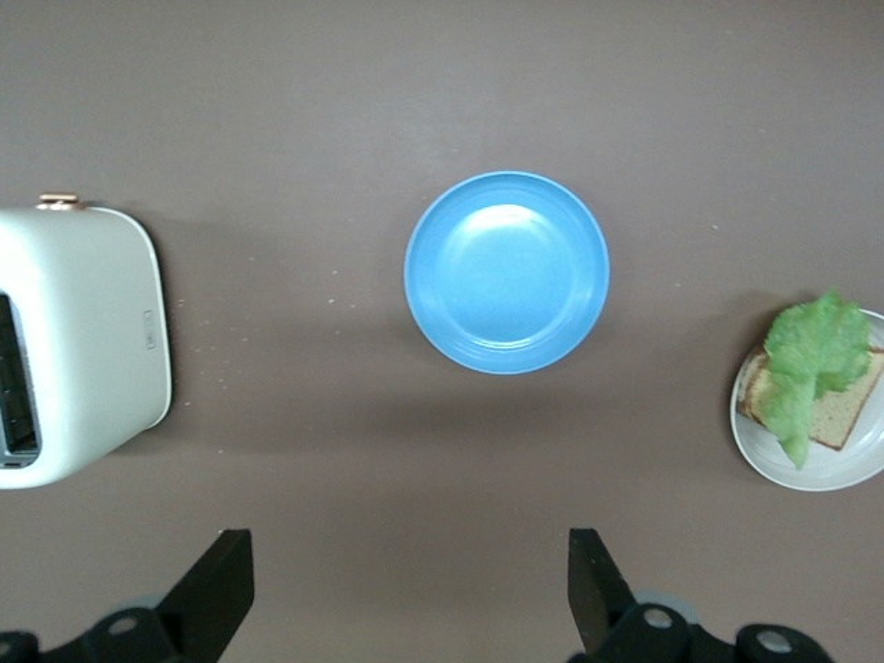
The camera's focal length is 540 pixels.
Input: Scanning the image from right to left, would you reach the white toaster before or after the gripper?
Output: after
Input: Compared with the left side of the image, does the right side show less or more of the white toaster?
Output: less
